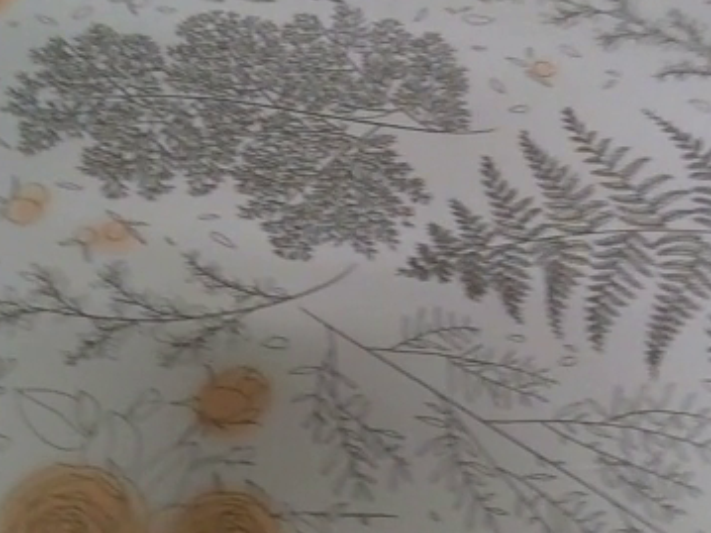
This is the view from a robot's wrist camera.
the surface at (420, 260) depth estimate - 24.3 cm
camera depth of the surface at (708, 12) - 30.0 cm
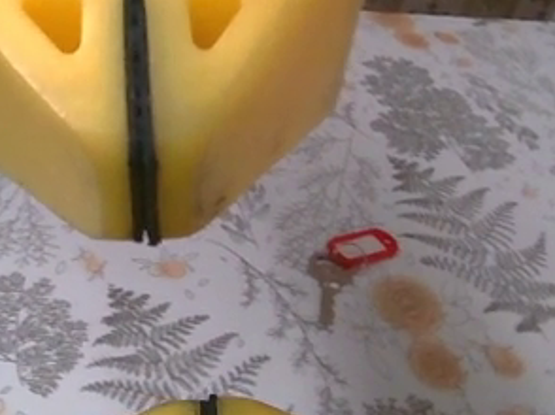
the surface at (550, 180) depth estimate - 54.4 cm
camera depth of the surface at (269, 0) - 6.1 cm
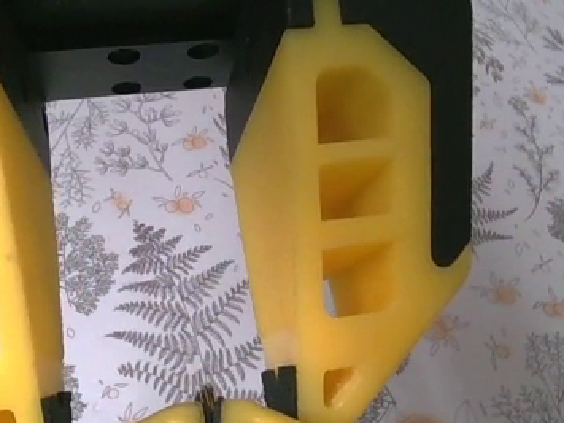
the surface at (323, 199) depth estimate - 9.4 cm
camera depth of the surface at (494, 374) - 40.5 cm
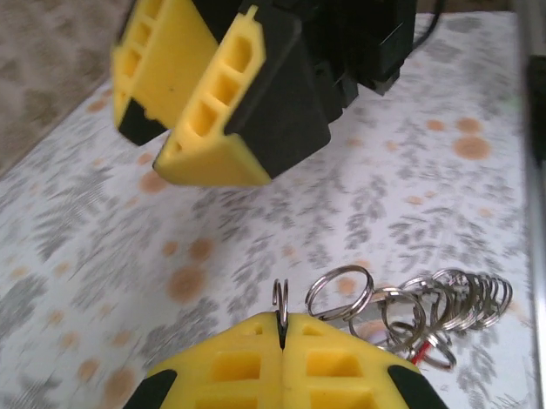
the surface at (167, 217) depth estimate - 41.6 cm
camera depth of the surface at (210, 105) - 11.0 cm
